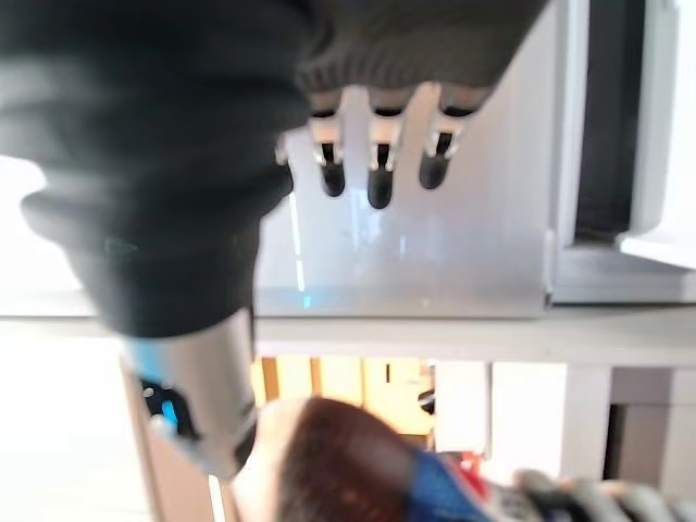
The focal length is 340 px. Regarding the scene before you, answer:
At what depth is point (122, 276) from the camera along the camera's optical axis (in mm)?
62

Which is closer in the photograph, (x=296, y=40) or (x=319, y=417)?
(x=296, y=40)

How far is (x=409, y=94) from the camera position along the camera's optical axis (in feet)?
0.359

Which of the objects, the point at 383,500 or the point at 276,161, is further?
the point at 383,500

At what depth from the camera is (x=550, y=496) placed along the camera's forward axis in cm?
15.6

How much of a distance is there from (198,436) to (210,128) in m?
0.077

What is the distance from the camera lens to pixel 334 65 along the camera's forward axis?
0.240 ft

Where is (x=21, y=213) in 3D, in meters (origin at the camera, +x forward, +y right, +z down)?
(0.058, -0.053, -0.011)

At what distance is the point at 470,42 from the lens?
0.070m

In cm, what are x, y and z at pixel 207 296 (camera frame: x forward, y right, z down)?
(6.9, -2.5, 0.4)

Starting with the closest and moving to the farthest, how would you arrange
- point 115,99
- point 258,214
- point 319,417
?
point 115,99, point 258,214, point 319,417

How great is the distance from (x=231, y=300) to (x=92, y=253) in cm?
2.6

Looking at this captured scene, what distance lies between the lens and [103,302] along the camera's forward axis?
6.7cm

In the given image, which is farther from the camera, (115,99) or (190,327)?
(190,327)

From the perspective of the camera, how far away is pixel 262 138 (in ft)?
0.189

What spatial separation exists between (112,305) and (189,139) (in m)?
0.037

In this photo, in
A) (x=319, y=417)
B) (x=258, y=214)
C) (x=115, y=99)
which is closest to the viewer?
(x=115, y=99)

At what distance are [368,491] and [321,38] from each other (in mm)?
137

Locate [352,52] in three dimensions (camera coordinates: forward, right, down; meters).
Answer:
(0.069, 0.004, -0.045)

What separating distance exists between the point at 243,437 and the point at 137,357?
0.040 m

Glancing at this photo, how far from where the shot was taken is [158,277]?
0.208 feet

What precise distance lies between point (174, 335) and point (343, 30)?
6.7 cm

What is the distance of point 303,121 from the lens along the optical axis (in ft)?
0.216
